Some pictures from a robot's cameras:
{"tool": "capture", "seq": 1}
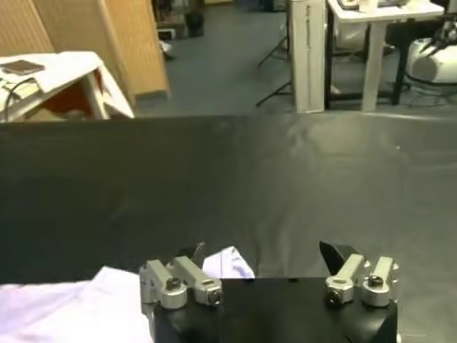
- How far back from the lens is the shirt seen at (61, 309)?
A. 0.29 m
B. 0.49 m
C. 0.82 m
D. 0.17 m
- A
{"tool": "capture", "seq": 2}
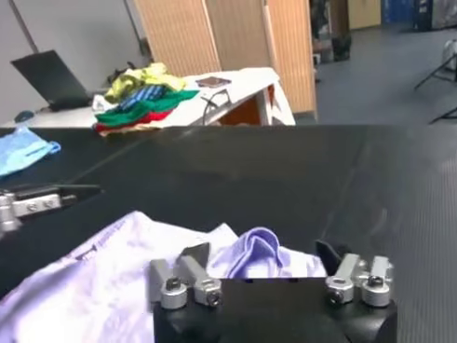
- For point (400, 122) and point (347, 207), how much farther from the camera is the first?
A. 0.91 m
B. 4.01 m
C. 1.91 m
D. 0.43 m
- C
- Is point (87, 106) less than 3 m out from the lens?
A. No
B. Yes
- B
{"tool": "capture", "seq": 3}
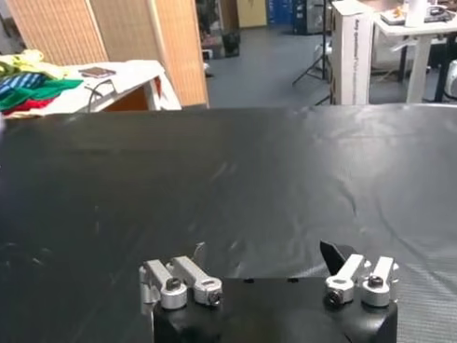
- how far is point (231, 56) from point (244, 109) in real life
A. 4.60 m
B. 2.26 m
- A
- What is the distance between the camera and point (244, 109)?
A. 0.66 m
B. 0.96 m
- A
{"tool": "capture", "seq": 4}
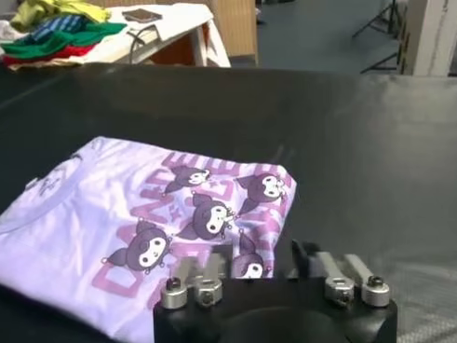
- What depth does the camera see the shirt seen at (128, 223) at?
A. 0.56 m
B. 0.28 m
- B
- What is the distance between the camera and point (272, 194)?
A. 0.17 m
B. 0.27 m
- B
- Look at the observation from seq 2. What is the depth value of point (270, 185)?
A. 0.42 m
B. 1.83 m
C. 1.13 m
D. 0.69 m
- A
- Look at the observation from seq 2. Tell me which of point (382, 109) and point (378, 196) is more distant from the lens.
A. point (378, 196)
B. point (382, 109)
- B
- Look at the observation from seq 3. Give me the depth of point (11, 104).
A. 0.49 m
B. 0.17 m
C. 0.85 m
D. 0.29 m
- C
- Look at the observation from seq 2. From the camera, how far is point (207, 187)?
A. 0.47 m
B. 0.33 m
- A
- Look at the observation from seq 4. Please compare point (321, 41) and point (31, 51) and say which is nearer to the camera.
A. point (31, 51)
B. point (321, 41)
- A
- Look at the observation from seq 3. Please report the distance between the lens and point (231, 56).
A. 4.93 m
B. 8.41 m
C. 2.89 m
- A
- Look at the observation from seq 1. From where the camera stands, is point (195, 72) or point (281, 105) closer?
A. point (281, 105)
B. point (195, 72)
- A
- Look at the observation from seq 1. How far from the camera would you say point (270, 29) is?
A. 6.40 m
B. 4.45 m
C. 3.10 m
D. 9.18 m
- B
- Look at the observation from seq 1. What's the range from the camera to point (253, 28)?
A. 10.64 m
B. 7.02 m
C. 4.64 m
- C
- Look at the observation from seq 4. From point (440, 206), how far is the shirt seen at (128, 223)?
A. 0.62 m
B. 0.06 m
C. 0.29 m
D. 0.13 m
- C
